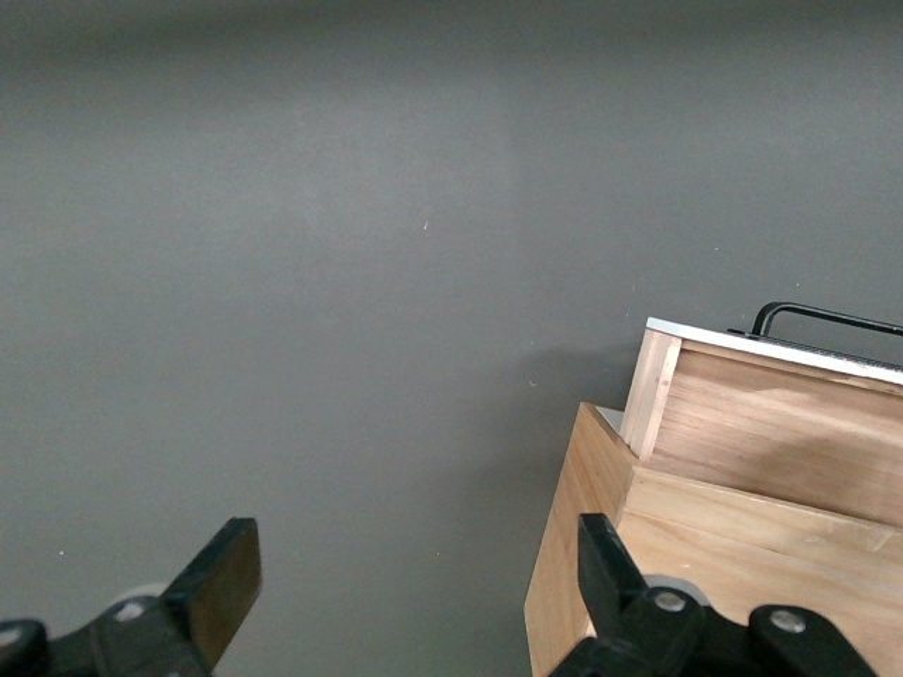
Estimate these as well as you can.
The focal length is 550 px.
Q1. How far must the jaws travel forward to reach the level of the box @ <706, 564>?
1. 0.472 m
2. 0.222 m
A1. 2. 0.222 m

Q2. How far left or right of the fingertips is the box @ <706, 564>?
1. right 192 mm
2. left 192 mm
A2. 1. right 192 mm

